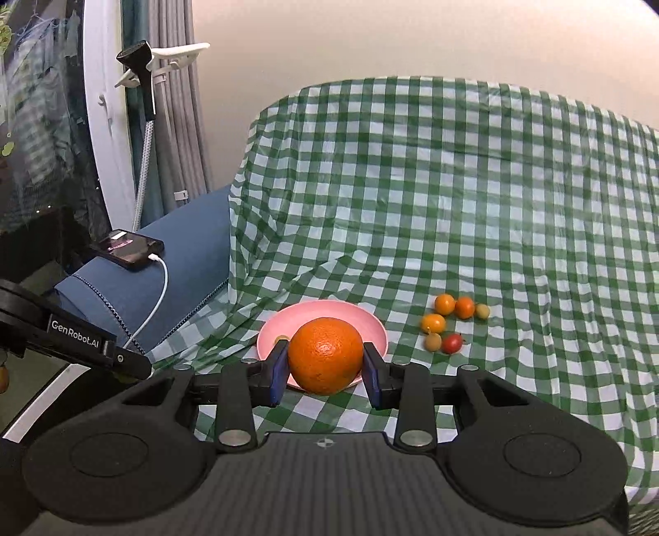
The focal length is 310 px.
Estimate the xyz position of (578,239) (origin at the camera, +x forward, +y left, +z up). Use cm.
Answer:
(54.8, -59.6, 8.7)

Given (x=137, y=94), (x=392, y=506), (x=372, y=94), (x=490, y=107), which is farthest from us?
(x=137, y=94)

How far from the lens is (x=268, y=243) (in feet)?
2.305

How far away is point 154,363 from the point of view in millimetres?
388

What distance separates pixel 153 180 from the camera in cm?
87.1

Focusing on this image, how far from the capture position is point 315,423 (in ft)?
1.171

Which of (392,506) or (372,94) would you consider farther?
(372,94)

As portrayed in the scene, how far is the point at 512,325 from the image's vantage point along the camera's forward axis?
0.477 metres

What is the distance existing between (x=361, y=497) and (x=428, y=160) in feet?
2.493

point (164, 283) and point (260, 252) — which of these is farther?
point (260, 252)

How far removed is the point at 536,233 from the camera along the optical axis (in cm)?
60.1

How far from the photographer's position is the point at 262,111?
781mm

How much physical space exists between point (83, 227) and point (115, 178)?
3.178 feet

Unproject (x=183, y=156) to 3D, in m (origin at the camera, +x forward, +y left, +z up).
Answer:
(0.978, 0.525, 0.440)

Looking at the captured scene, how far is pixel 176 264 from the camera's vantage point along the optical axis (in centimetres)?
46.5

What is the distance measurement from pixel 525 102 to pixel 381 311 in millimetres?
642

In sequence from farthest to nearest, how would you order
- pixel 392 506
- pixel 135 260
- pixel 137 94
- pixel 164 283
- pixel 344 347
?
1. pixel 137 94
2. pixel 164 283
3. pixel 135 260
4. pixel 344 347
5. pixel 392 506

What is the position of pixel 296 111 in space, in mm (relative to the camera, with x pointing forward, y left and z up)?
(754, 86, 451)

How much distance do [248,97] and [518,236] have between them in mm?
972

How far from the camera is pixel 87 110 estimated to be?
81.2cm

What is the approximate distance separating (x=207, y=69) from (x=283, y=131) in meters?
0.567

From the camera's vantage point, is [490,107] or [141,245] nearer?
[141,245]

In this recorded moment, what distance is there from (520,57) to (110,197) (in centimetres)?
149.5
